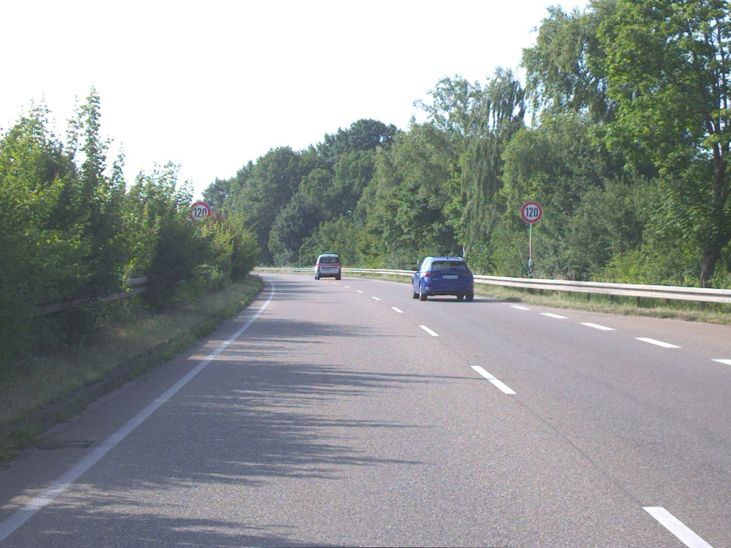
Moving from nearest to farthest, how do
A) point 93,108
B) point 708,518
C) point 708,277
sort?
1. point 708,518
2. point 93,108
3. point 708,277

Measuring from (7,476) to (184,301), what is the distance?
21521mm

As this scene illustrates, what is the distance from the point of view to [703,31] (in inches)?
1593

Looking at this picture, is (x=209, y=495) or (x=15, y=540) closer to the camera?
(x=15, y=540)

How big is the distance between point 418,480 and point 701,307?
28.6 m

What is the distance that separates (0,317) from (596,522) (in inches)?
261

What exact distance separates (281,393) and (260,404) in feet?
4.69

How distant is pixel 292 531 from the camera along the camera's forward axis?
28.5 ft

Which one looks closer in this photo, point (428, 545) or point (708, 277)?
point (428, 545)

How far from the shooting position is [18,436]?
11.8m

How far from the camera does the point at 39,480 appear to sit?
34.8 feet

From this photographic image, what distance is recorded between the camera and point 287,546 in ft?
26.8

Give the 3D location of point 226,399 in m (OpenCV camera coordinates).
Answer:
(-1.46, 1.31, 16.45)

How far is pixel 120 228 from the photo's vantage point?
20.3 metres

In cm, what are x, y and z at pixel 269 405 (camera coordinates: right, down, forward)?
(-97, 131, 1571)

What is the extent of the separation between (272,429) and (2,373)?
2789 mm

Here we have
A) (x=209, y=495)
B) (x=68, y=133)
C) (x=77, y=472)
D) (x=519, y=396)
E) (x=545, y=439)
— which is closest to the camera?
(x=209, y=495)

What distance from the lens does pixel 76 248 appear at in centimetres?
1787

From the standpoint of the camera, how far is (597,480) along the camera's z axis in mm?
10675

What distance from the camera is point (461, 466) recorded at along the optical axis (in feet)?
37.4

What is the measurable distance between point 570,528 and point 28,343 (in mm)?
7916

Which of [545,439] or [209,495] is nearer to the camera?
[209,495]

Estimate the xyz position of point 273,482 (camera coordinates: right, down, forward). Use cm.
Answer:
(-62, 138, 1047)
